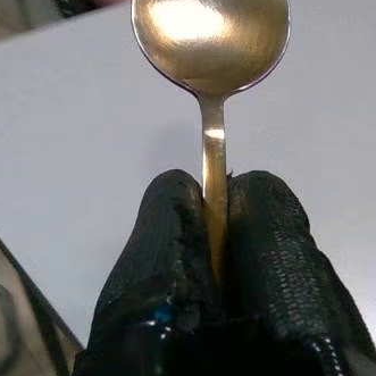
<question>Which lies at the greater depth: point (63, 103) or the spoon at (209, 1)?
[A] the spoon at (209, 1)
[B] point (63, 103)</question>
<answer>[B] point (63, 103)</answer>
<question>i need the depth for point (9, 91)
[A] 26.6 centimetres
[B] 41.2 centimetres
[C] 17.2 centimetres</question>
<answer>[B] 41.2 centimetres</answer>
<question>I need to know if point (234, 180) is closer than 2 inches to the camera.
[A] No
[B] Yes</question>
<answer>[A] No</answer>
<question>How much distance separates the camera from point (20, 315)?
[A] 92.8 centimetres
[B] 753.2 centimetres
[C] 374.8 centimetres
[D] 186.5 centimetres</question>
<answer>[A] 92.8 centimetres</answer>
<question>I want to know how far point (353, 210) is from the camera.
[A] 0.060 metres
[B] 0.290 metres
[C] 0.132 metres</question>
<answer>[B] 0.290 metres</answer>
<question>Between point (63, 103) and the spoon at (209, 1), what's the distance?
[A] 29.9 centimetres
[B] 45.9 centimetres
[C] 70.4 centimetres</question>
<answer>[A] 29.9 centimetres</answer>
